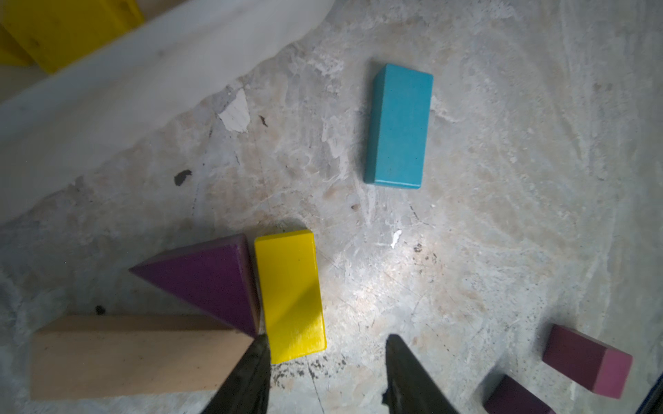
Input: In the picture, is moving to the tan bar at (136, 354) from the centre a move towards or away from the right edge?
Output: away from
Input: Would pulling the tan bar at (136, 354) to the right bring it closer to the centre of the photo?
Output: yes
